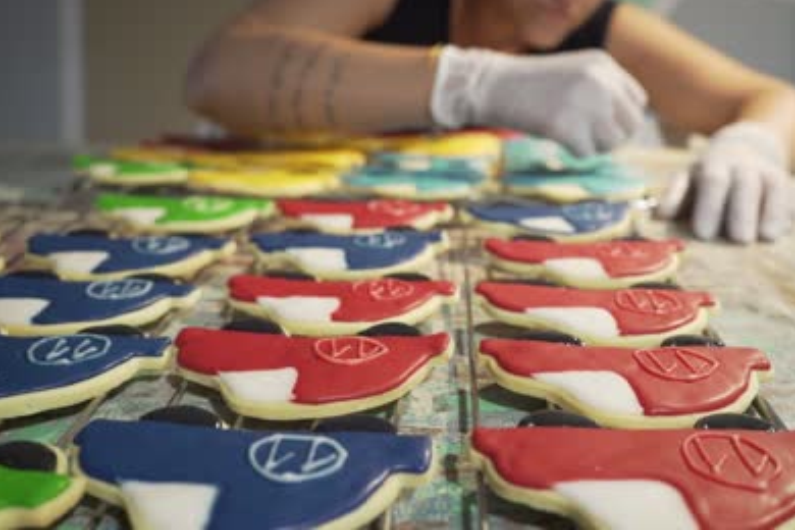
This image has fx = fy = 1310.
Of the blue cookie at pixel (125, 255) and the white latex glove at pixel (541, 96), the one in front from the camera's view is the blue cookie.
The picture puts the decorated cookie at pixel (630, 380) at a depth of 513 millimeters.
Pixel (221, 367) appears at a camera distance of 522 millimeters.
A straight line from the blue cookie at pixel (125, 255) to the white latex glove at pixel (541, 96) would be 324 millimeters long.
Along the optical axis, pixel (455, 1) is offset behind pixel (516, 94) by 192 millimeters.
Pixel (659, 363) appears at a camera distance of 522 millimeters.
